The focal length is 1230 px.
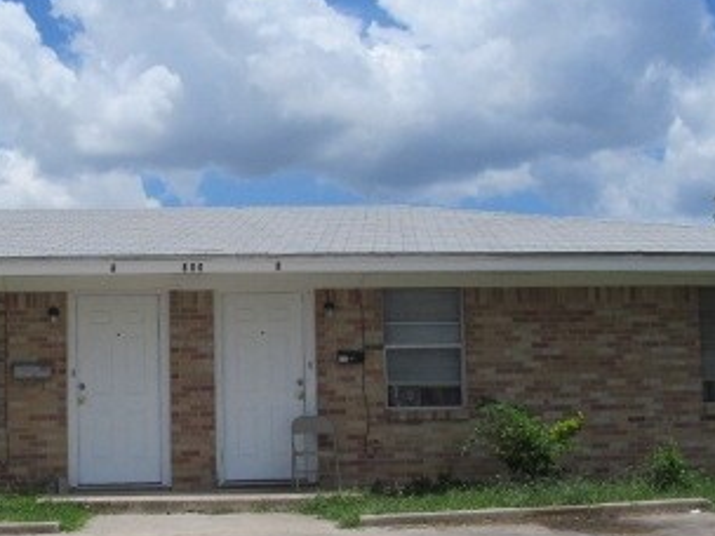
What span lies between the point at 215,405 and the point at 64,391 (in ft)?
5.26

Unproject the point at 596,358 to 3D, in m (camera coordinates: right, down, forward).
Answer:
(2.58, 1.00, 13.82)

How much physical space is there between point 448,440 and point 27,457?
177 inches

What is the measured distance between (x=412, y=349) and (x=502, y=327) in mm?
1005

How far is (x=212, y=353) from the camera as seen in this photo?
12965 mm

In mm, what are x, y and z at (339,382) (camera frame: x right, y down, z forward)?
(-192, 1220, 13178)

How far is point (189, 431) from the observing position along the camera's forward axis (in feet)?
42.2

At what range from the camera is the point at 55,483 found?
12624mm

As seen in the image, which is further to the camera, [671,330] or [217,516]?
[671,330]

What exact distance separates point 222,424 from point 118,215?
4.66 metres

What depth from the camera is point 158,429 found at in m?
12.9

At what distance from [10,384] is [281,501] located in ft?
10.3

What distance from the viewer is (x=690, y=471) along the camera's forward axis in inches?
536

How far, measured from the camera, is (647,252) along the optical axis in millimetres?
13239

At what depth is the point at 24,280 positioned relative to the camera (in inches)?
495

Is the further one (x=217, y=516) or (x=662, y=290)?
(x=662, y=290)

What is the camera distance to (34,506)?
1138 cm

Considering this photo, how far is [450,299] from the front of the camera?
44.7ft

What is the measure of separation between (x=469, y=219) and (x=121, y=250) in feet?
17.8

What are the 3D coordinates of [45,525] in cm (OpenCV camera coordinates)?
(-267, 222, 1031)
